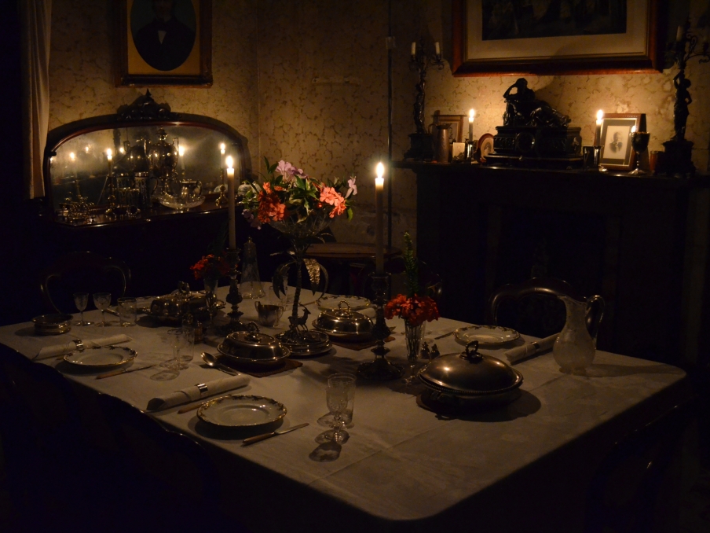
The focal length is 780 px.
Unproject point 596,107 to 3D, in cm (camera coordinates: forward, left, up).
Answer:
(386, -118, 78)

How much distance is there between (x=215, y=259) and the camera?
2448 mm

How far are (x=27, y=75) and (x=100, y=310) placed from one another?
1939 mm

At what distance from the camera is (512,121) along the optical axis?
4.02 m

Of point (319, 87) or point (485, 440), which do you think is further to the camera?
point (319, 87)

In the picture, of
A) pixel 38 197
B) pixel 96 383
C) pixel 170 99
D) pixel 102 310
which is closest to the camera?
pixel 96 383

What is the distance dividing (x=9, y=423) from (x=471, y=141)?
2.80 meters

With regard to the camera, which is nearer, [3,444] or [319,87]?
[3,444]

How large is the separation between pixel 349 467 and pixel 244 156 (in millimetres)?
4014

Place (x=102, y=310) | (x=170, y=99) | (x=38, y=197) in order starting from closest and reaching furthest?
1. (x=102, y=310)
2. (x=38, y=197)
3. (x=170, y=99)

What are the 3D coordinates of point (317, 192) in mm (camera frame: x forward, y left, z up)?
(2250, 107, 211)

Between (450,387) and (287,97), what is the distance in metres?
3.79

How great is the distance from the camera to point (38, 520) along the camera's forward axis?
2101 mm

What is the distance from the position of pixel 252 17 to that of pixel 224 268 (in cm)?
335

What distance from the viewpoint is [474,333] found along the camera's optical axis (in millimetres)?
2509

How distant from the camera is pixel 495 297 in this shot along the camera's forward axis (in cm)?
274

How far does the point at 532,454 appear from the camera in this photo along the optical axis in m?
1.63

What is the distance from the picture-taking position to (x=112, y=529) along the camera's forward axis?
73.5 inches

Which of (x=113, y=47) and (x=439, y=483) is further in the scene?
(x=113, y=47)

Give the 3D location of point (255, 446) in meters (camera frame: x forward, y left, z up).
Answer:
(1.66, 0.21, -0.38)

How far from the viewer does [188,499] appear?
1.61 metres

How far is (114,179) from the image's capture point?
4579mm

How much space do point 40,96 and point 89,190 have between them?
0.60 m
